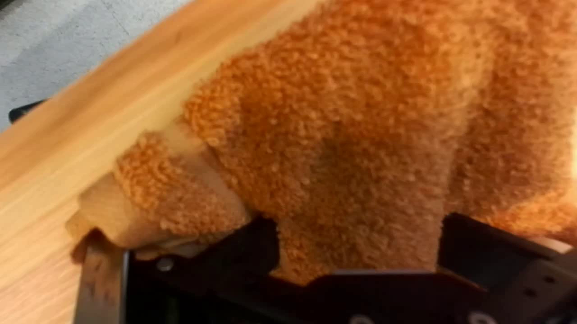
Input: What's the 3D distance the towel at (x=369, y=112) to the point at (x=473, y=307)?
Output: ~5.7 cm
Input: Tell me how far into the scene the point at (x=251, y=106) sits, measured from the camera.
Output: ~10.6 cm
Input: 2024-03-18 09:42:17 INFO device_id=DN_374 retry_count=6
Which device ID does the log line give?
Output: DN_374
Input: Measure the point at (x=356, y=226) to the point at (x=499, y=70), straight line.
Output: ~6.5 cm
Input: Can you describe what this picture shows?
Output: A fuzzy orange-brown cloth lies on a pale wooden surface, with dark gripper parts along the bottom edge and a grey floor in the top-left corner.
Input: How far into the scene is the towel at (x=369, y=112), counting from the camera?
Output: ~10.1 cm
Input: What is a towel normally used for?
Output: Drying or wiping things
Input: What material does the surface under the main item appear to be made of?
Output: Light-coloured wood
